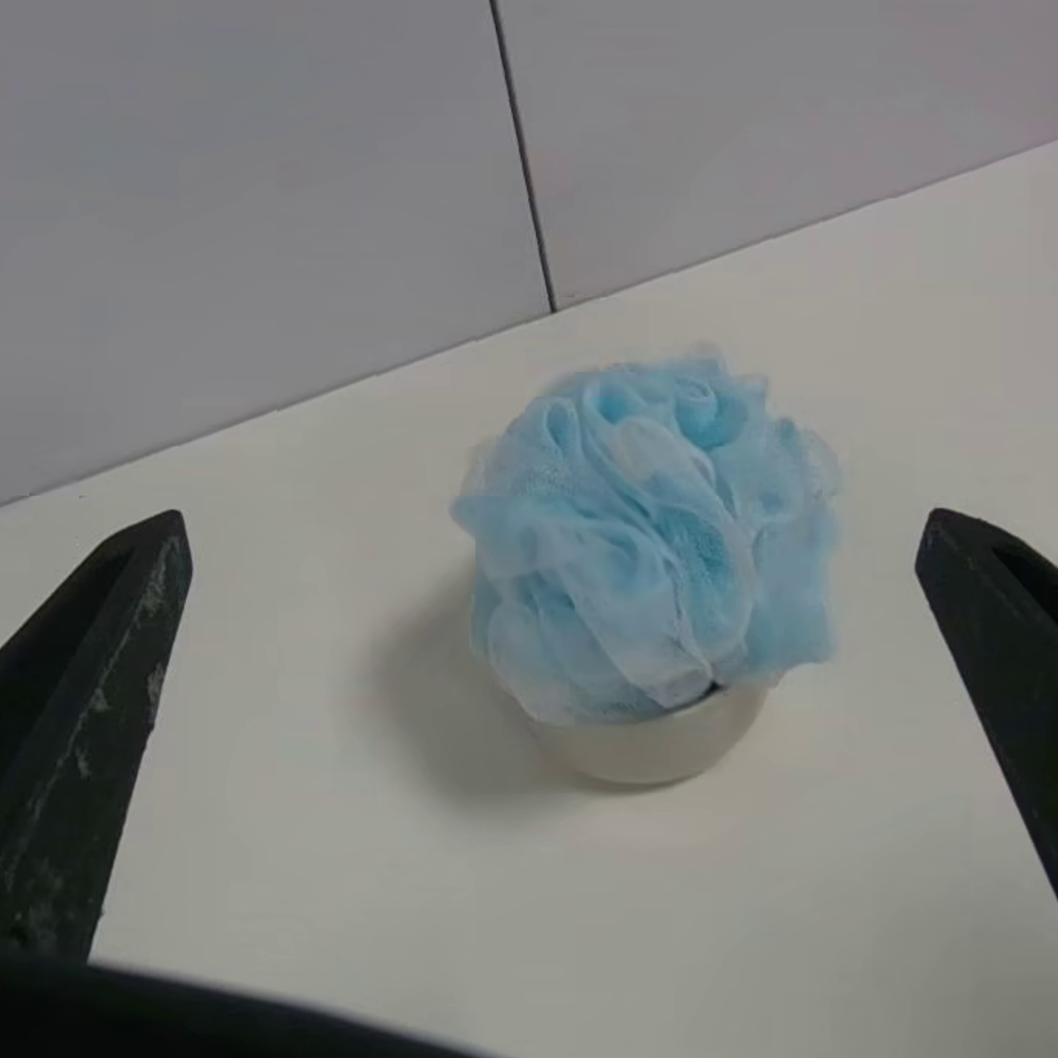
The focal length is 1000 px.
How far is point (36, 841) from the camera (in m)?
0.073
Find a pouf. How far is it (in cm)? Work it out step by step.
Location: (649, 533)
Edge pixels: (477, 571), (834, 507)
Apparent size = sqrt((834 - 477)^2 + (571 - 507)^2) = 363 px
Actual size ≈ 11.8 cm
Distance from the camera = focal length * actual size / apparent size = 1000 * 11.8 / 363 = 32.5 cm
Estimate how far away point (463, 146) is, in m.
0.561
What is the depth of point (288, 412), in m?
0.626
